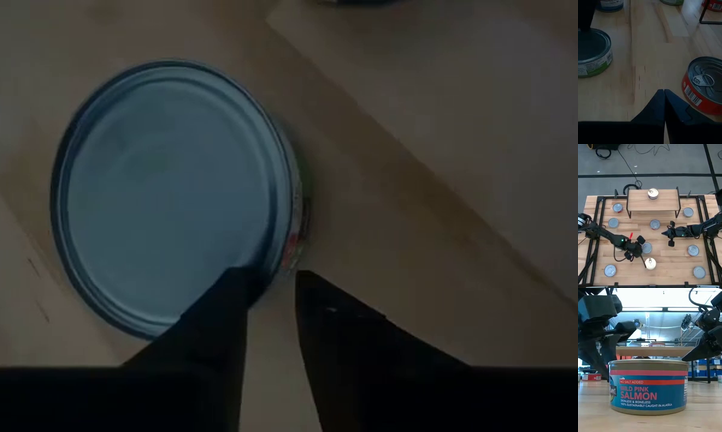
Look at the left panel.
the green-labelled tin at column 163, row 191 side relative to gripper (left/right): left
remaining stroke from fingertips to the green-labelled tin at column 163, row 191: 11 mm
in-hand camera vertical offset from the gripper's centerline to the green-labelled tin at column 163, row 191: up 25 mm
